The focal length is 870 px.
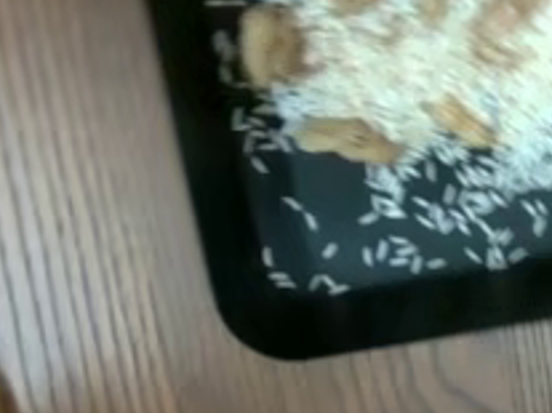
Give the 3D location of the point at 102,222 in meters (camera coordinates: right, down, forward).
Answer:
(-0.062, 0.006, 0.317)

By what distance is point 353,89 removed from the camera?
0.285 meters

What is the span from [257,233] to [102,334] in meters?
0.072

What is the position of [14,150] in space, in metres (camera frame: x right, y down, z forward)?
(-0.093, -0.019, 0.318)

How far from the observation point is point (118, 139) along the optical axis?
311 millimetres

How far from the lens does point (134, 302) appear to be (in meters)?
0.321

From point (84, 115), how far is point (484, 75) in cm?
13.8

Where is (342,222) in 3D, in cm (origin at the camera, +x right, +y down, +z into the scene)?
(2.3, 0.6, 30.0)

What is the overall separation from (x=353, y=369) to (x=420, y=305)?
0.039 meters

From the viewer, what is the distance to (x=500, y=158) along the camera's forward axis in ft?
0.937

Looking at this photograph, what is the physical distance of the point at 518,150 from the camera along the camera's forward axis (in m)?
0.284

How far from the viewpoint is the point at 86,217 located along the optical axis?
12.51 inches

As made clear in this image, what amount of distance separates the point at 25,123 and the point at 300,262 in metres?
0.109

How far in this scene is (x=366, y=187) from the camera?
29.6 centimetres

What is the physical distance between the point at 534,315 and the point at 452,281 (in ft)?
0.127

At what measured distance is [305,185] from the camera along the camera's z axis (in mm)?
299

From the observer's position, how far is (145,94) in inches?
12.07

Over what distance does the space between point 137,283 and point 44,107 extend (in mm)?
70
